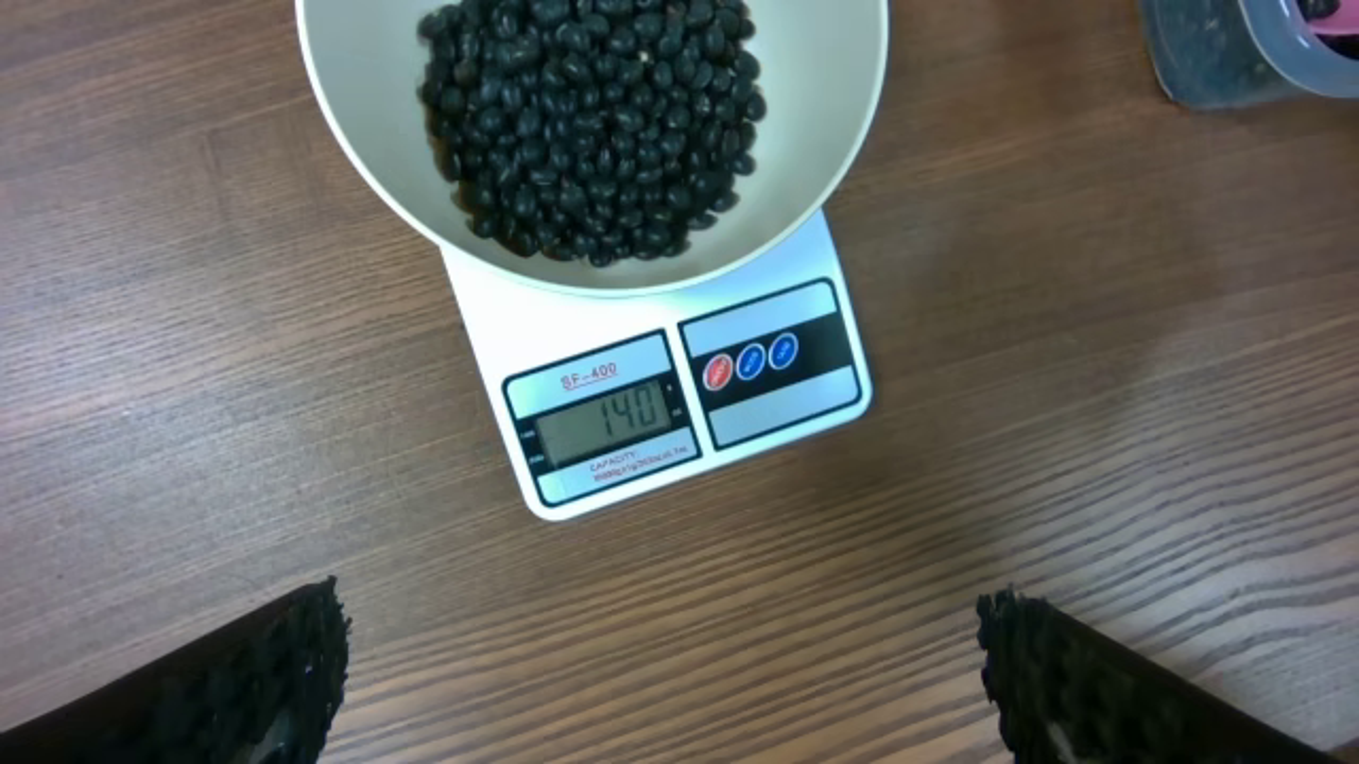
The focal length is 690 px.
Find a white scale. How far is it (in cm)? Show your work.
Position in the image: (648, 389)
Edges: (489, 392), (842, 276)
Span in pixels = √((842 − 489)² + (392 − 276)²) = 372 px
Actual span ≈ 15.2 cm
Depth = focal length × actual span ÷ span in pixels = 690 × 15.2 ÷ 372 = 28.2 cm
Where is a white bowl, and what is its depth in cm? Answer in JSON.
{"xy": [818, 45], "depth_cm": 23.6}
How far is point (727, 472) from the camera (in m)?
0.304
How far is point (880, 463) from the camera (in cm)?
31.4
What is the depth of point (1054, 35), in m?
0.326
